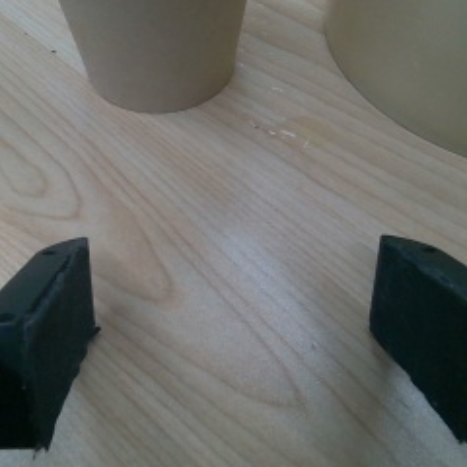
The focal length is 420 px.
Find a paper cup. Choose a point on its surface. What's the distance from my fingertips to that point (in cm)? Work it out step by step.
Where the fingertips would meet: at (229, 258), depth ≈ 11.2 cm
Paper cup: at (158, 43), depth ≈ 11.7 cm
Ahead = object depth − fingertip depth = 11.7 − 11.2 = 0.5 cm
Right of the fingertips ≈ -1.9 cm
Down from the fingertips ≈ -5.9 cm
Distance = √(ahead² + right² + down²) = √(0.5² + (-1.9)² + (-5.9)²) = 6.2 cm
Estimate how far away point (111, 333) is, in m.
0.10
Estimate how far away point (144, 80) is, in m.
0.13
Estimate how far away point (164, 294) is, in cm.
10.8
